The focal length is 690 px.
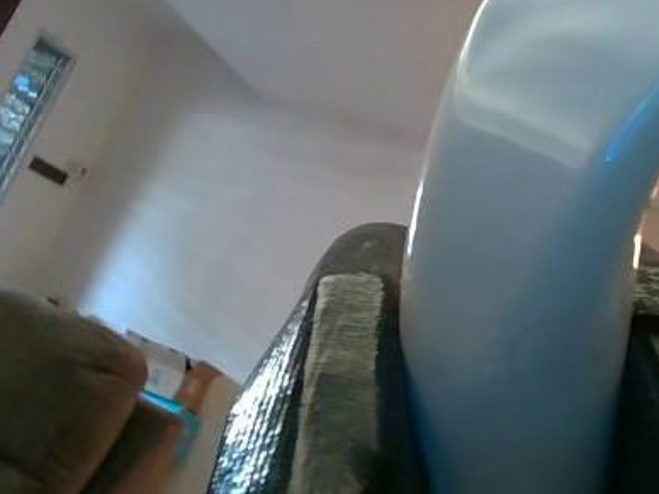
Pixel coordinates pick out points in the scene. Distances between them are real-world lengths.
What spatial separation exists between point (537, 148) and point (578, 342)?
17 mm

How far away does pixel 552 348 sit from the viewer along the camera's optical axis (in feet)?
0.192

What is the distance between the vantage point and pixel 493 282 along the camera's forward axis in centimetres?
5.9

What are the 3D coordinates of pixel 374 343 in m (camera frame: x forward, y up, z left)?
(0.065, -0.009, -0.004)

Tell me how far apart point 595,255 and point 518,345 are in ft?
0.033

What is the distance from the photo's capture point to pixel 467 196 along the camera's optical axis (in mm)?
60

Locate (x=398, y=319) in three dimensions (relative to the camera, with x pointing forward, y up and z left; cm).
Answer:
(6.7, -0.7, -0.7)

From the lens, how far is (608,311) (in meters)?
0.058

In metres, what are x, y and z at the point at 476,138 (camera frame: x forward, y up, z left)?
(0.061, 0.010, -0.013)

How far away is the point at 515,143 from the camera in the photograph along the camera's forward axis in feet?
0.195

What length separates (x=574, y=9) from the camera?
0.203 feet

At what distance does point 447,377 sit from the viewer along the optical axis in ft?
0.204

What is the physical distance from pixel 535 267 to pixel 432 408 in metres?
0.017

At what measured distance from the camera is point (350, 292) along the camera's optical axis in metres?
0.070

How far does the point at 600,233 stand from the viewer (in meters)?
0.056
